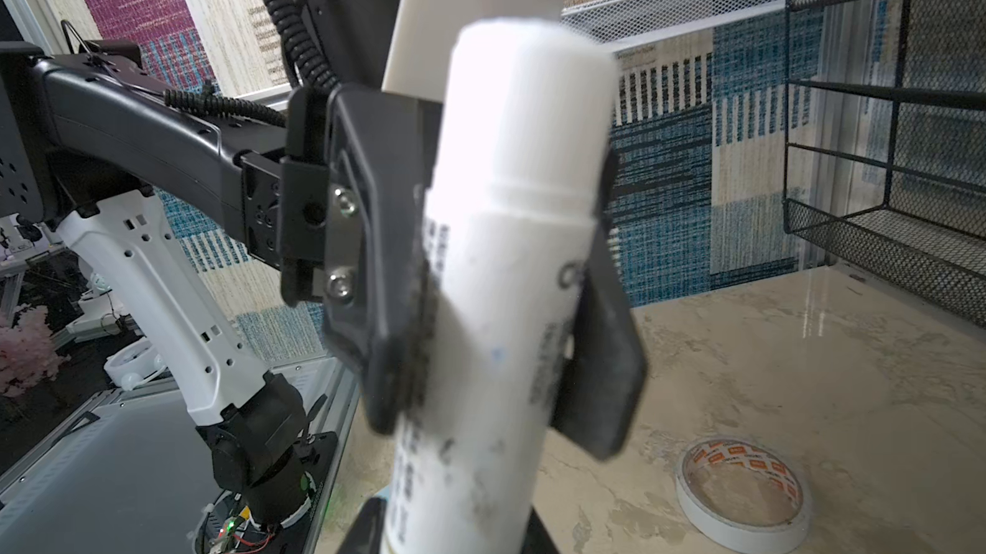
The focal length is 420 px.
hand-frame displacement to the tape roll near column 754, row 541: Right by 0.228m, down by 0.209m, forward by 0.131m.
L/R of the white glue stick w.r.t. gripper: Right.
